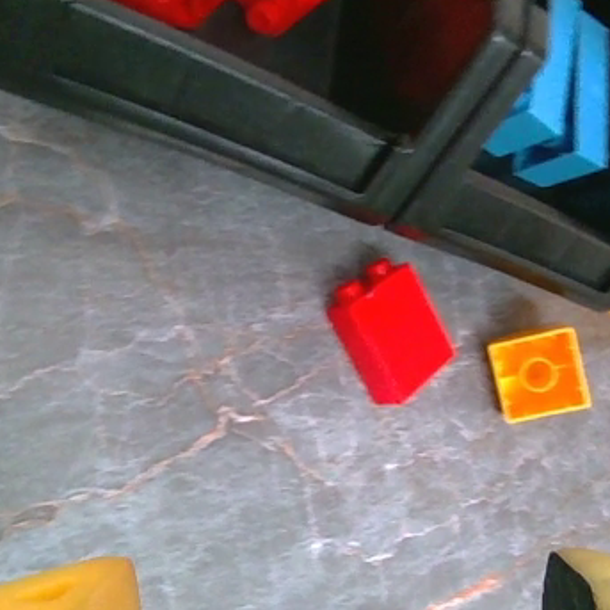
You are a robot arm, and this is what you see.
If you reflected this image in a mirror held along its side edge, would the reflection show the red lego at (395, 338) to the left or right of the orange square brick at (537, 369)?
Right.
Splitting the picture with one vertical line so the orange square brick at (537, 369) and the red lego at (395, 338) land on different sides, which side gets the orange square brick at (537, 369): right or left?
Right.
